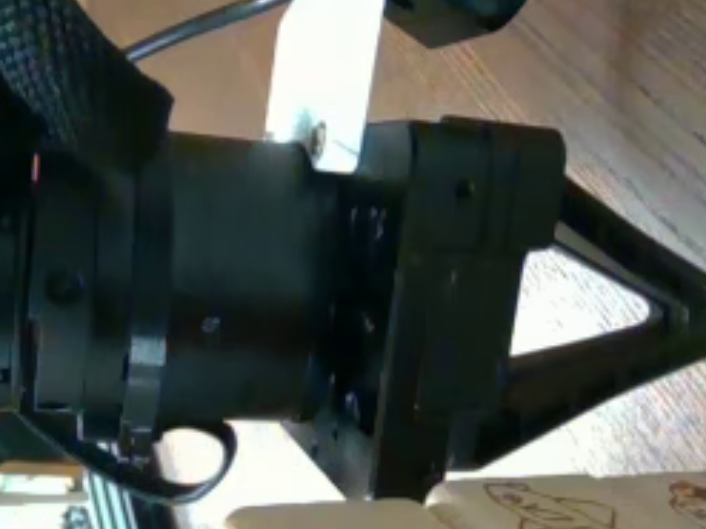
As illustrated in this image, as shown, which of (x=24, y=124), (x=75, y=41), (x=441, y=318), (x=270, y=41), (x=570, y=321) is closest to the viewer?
(x=75, y=41)

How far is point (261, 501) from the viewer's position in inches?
16.05

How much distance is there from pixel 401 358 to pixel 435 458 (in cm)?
1.9

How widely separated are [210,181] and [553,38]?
0.158 metres

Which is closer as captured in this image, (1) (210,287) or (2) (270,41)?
(1) (210,287)

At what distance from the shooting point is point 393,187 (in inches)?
6.12

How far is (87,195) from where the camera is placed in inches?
6.05

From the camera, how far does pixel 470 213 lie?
15.3cm

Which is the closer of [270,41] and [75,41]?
[75,41]

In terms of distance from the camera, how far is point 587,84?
0.276 meters

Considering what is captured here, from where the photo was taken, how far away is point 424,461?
15.6 centimetres

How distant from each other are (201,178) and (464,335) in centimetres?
5.3

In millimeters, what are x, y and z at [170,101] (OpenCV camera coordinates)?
(-25, -22, 125)

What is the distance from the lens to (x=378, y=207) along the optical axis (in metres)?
0.161

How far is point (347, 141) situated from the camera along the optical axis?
0.557 feet

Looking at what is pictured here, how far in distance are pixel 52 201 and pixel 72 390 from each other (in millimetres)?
34

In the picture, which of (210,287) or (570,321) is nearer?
(210,287)

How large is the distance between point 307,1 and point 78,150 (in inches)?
3.45

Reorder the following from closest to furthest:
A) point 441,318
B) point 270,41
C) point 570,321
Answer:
point 441,318 < point 570,321 < point 270,41

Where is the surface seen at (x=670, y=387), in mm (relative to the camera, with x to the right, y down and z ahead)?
(78, 31, 241)

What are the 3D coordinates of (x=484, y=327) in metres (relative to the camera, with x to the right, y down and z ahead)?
(0.021, 0.011, 0.157)

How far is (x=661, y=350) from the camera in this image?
218 mm

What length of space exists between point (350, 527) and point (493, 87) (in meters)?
0.221
